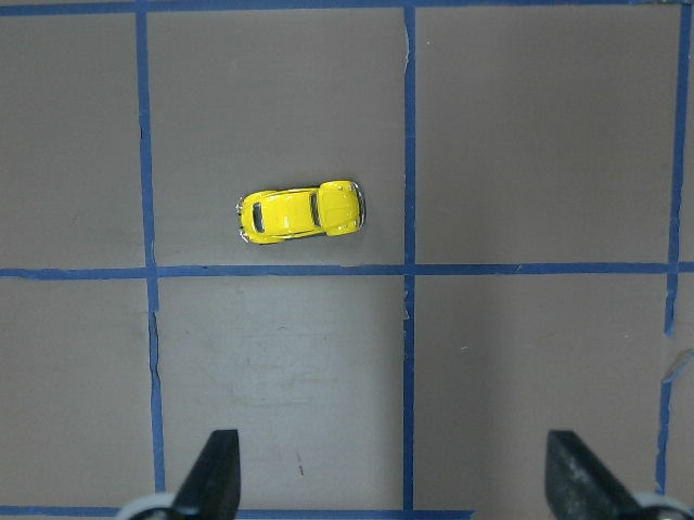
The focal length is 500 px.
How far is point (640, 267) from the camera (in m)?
0.46
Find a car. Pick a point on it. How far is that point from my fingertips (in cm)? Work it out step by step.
Where the fingertips would meet: pixel (388, 441), depth ≈ 16.0 cm
Car: pixel (331, 210), depth ≈ 43.3 cm
Ahead = object depth - fingertip depth = 43.3 - 16.0 = 27.3 cm
Right of the fingertips ≈ -3.0 cm
Down from the fingertips ≈ -10.0 cm
Total distance = √(ahead² + right² + down²) = √(27.3² + (-3.0)² + (-10.0)²) = 29.2 cm
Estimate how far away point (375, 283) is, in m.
0.47
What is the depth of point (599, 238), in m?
0.46
